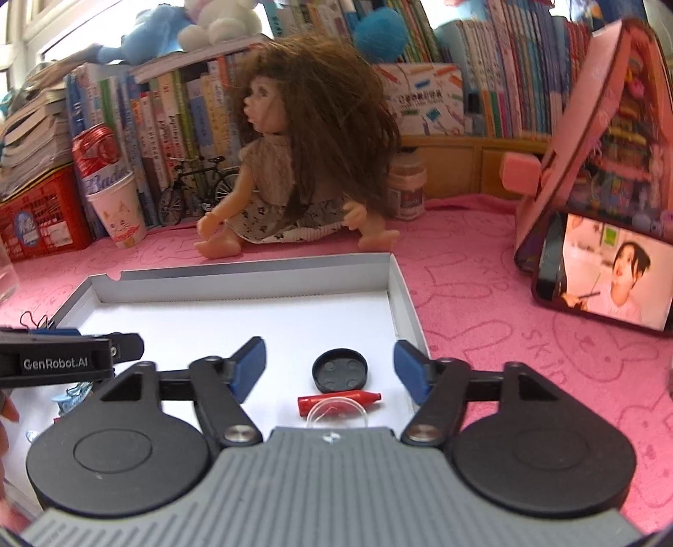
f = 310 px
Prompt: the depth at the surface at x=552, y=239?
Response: Around 20.5 centimetres.

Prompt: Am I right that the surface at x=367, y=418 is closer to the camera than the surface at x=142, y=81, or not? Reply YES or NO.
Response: YES.

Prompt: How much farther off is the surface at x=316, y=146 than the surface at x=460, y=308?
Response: Around 4.7 centimetres.

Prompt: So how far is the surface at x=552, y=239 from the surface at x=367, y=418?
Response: Around 19.5 centimetres.

